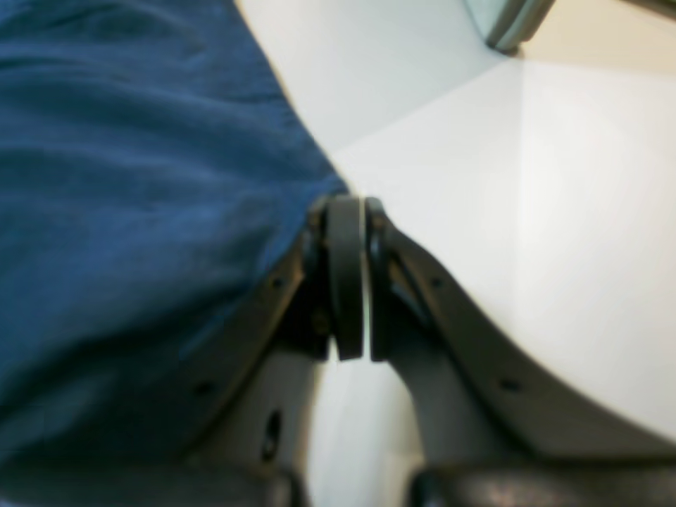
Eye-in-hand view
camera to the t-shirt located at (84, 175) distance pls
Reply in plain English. The t-shirt located at (84, 175) sits 5.6 in from the camera.
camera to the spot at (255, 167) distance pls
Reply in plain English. The spot at (255, 167) sits 6.1 in from the camera.
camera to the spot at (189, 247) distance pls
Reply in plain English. The spot at (189, 247) sits 5.2 in from the camera.
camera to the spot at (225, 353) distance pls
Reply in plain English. The spot at (225, 353) sits 2.6 in from the camera.
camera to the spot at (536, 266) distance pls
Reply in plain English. The spot at (536, 266) sits 6.5 in from the camera.
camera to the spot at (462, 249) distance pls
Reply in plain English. The spot at (462, 249) sits 6.5 in from the camera.
